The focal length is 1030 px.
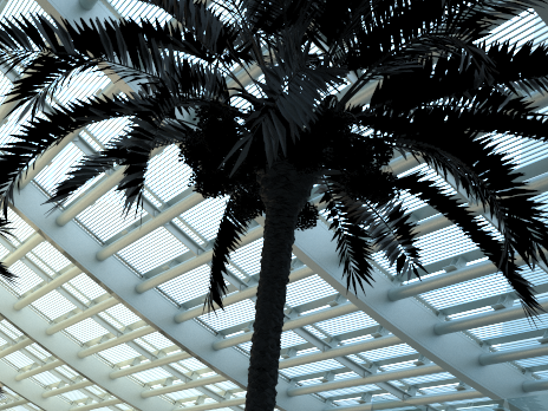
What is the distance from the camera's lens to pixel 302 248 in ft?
49.0

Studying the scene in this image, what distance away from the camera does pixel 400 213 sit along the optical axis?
397 inches

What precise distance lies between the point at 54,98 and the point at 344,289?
18.3 ft

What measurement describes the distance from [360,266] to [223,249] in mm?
1419

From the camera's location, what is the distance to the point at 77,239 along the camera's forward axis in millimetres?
19792

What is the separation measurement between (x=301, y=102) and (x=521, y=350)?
9.60 metres

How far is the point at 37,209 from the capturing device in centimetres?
1955

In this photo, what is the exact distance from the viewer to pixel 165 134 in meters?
9.22

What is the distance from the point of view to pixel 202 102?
778 centimetres

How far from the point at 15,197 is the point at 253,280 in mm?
4779

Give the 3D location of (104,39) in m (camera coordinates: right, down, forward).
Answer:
(-1.21, -1.14, 7.93)

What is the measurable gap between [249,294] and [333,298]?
4.79ft

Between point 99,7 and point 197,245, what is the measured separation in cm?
465

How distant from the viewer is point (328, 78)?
7.00m

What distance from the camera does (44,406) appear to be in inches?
1213

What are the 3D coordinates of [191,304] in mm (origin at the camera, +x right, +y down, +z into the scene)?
(-1597, 1865, 20290)

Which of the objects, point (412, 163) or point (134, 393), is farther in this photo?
point (134, 393)

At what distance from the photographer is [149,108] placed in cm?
680

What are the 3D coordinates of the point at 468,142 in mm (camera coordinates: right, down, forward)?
(1393, -427, 7823)
